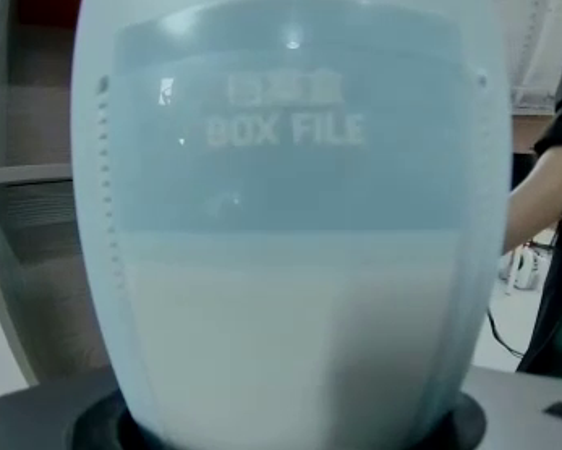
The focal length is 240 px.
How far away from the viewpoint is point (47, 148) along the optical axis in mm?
226

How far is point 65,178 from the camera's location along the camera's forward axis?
9.28 inches

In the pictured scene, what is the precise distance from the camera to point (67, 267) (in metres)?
0.260

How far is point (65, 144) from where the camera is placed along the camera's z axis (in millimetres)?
242

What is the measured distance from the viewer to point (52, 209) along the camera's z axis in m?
0.232

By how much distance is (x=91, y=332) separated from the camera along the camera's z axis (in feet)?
0.942

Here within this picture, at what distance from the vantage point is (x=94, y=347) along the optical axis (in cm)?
29.0

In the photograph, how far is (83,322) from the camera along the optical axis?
0.914ft
